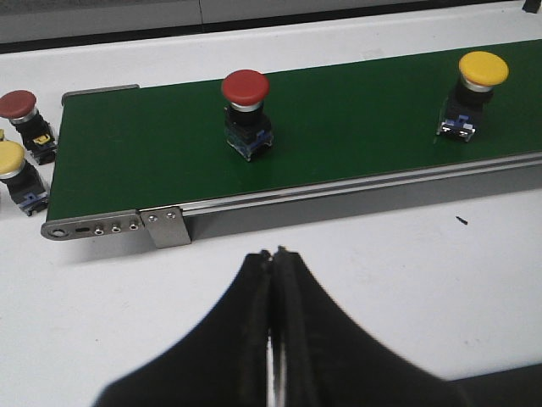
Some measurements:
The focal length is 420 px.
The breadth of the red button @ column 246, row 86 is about 3.8 centimetres.
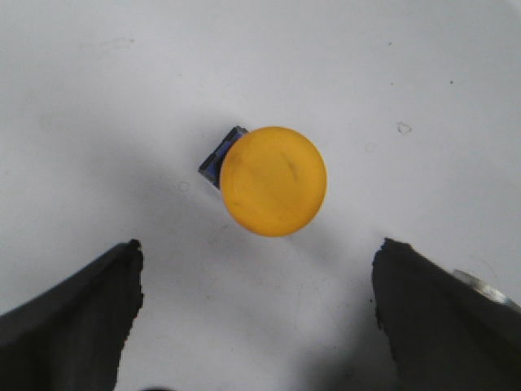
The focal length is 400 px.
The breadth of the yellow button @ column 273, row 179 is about 3.8 centimetres.
